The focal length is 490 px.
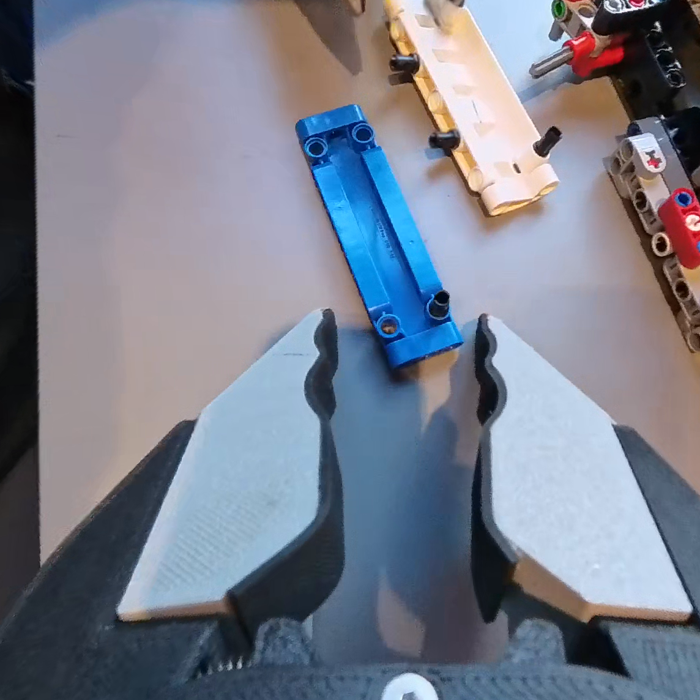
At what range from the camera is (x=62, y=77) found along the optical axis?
0.184m

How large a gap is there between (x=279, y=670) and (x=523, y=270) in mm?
136

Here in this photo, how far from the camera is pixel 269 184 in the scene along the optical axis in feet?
0.556

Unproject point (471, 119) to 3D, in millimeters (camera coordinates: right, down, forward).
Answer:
(42, -77, 163)

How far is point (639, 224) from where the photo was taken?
0.158 m

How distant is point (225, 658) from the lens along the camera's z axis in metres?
0.064

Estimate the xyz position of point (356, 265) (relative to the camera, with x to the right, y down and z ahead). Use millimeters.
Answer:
(3, -25, 151)

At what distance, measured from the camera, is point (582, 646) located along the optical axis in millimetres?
60

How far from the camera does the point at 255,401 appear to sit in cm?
10.1

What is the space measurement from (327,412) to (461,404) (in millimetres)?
49

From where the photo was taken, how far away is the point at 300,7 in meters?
0.188

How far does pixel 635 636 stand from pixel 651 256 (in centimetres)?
13.7

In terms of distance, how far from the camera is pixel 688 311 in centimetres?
14.3

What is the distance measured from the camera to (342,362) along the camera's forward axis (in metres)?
0.152

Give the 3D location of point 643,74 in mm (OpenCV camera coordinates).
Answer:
(100, -93, 158)
